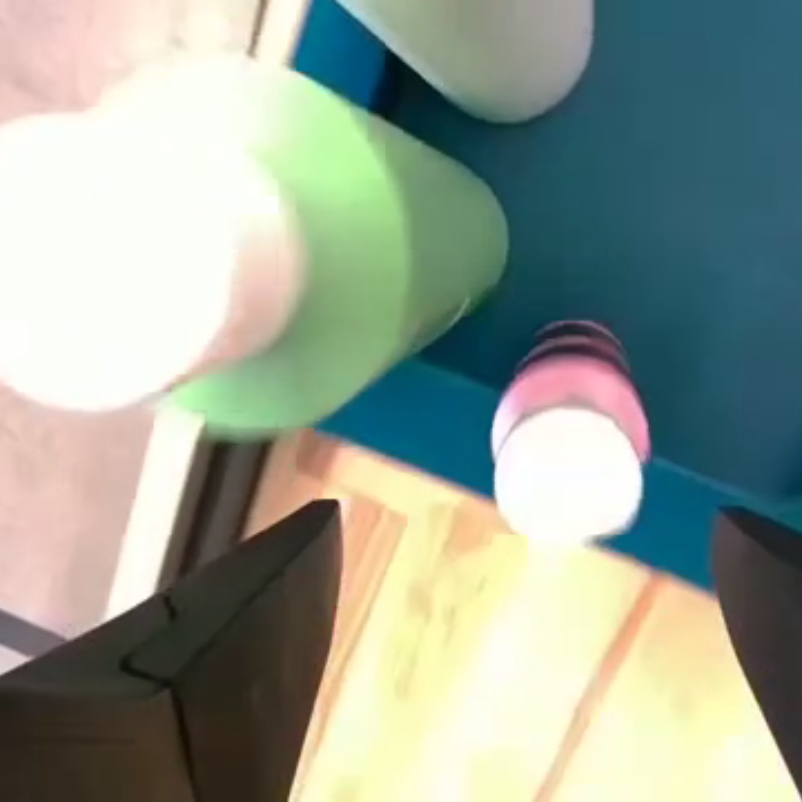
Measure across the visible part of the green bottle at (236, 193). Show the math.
Physical size ≈ 4.6 cm
Opposite edges: (199, 412), (258, 65)
Size in the image = √((258 − 199)² + (412 − 65)²) = 352 px
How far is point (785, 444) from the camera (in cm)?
22.4
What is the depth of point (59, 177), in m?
0.066
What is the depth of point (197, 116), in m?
0.087
